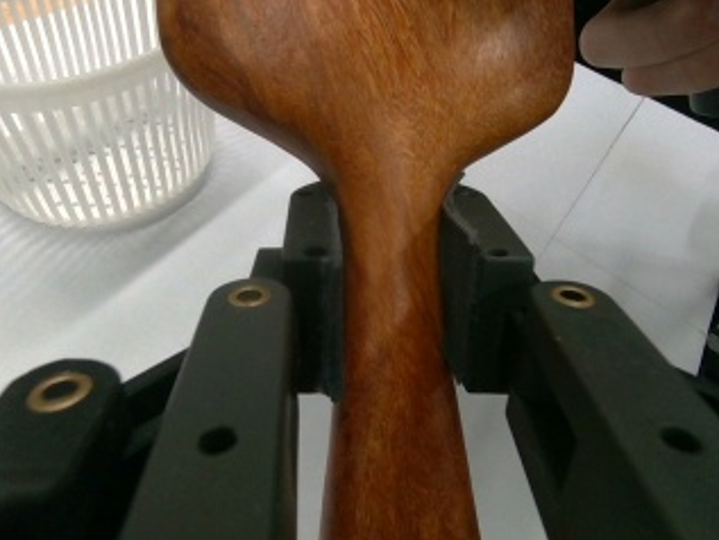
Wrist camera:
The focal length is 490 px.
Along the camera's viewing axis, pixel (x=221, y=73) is 9 centimeters out.
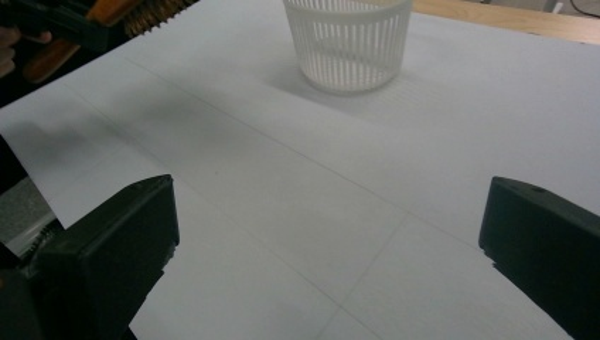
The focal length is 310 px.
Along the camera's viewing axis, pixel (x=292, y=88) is 38 centimeters out.
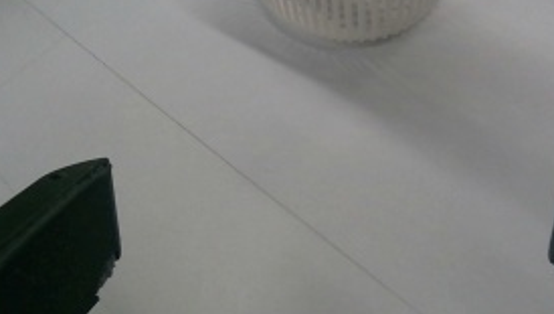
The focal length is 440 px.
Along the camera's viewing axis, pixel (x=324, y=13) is 24 centimeters out.
